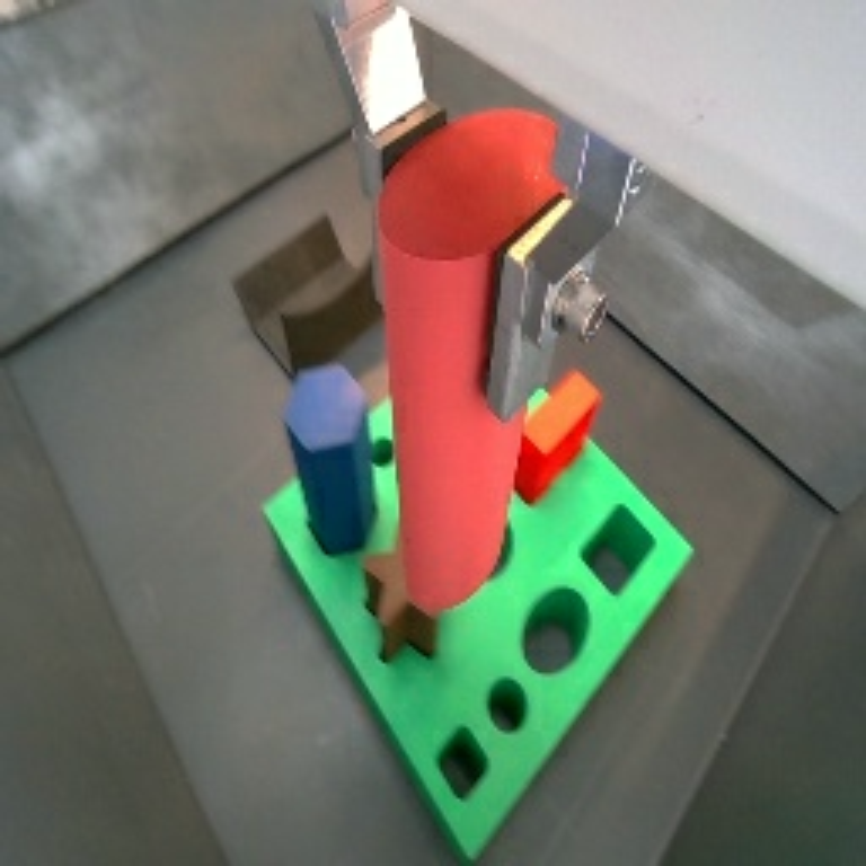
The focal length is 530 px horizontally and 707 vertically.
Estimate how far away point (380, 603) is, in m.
0.350
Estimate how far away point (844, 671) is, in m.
0.331
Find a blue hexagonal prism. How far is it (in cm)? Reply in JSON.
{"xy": [326, 411], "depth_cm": 31.7}
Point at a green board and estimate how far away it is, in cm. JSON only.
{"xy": [448, 708], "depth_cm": 34.0}
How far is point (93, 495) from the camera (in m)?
0.462
